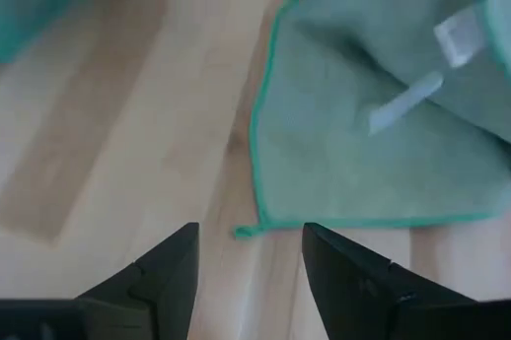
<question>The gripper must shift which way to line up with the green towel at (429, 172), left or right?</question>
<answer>right</answer>
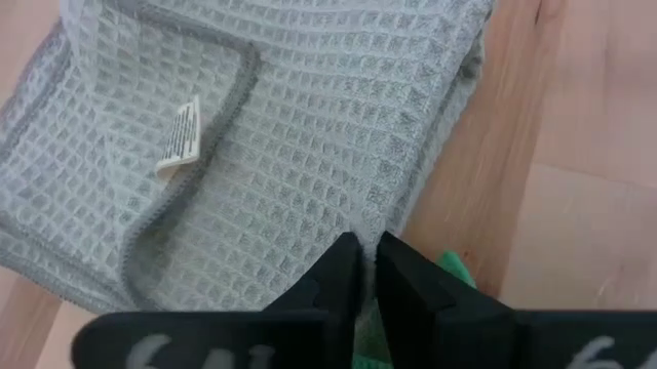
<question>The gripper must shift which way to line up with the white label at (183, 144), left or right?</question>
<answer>left</answer>
